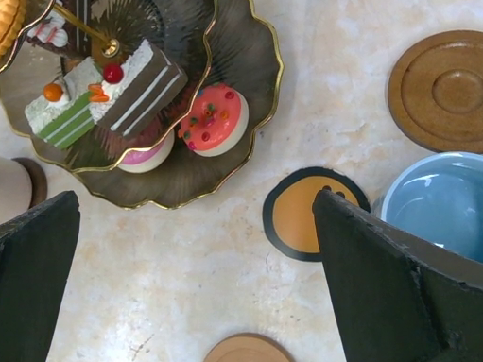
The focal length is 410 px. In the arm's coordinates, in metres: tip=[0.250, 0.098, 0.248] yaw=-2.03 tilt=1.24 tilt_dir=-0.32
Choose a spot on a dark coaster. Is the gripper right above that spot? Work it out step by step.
Dark coaster: at (288, 223)
Spot straight below the gripper: (294, 250)
Error right in the picture ≈ -0.003 m
Error up in the picture ≈ 0.023 m
Picture right, in the arm's axes = (cos(yaw), sin(yaw)) = (cos(-2.03), sin(-2.03)) = (-0.443, -0.896)
Picture up, in the arm's axes = (-sin(yaw), cos(yaw)) = (0.896, -0.443)
Move = error right × picture right + error up × picture up = -0.003 × (-0.443, -0.896) + 0.023 × (0.896, -0.443) = (0.022, -0.008) m
Target = tip + move = (0.250, 0.098) + (0.022, -0.008) = (0.272, 0.090) m
Length of the move = √(0.022² + (-0.008)²) = 0.023 m
Lined up (within 0.02 m)? 0.023 ≥ 0.02, so no
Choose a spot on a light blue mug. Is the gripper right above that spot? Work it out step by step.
Light blue mug: at (458, 200)
Spot straight below the gripper: (294, 250)
Error right in the picture ≈ 0.132 m
Error up in the picture ≈ 0.033 m
Picture right, in the arm's axes = (cos(yaw), sin(yaw)) = (cos(-2.03), sin(-2.03)) = (-0.443, -0.896)
Picture up, in the arm's axes = (-sin(yaw), cos(yaw)) = (0.896, -0.443)
Move = error right × picture right + error up × picture up = 0.132 × (-0.443, -0.896) + 0.033 × (0.896, -0.443) = (-0.029, -0.133) m
Target = tip + move = (0.250, 0.098) + (-0.029, -0.133) = (0.221, -0.035) m
Length of the move = √((-0.029)² + (-0.133)²) = 0.136 m
Lined up (within 0.02 m)? 0.136 ≥ 0.02, so no
